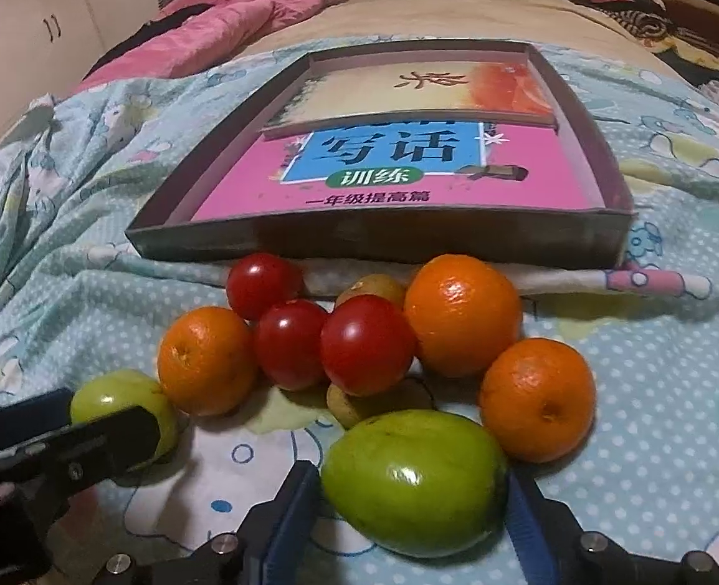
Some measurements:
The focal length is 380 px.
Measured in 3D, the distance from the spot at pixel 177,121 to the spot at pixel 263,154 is 19.7 cm.
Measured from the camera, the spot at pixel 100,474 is 9.2 cm away.
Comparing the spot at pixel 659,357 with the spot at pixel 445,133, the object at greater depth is the spot at pixel 445,133.
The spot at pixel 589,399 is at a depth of 9.2 cm.
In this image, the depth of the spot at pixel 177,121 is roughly 35.8 cm.
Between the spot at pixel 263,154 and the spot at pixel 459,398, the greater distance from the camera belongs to the spot at pixel 263,154.
